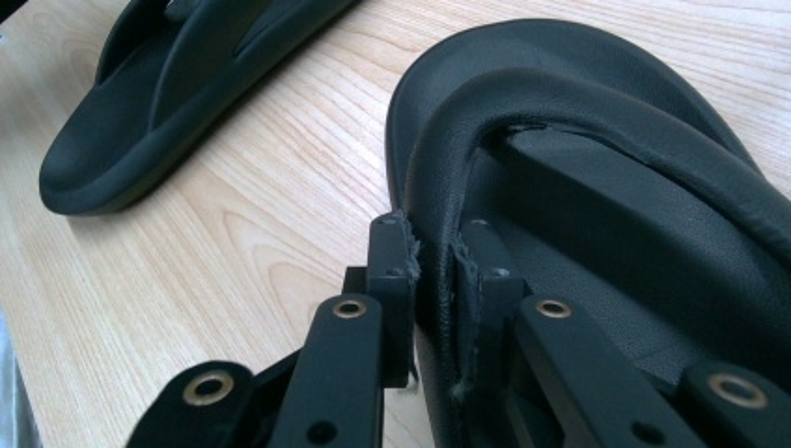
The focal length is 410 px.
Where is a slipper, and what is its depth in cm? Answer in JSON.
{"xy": [581, 189], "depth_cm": 12.4}
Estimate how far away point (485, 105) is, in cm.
10.4
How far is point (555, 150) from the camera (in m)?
0.134
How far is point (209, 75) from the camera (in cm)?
21.3
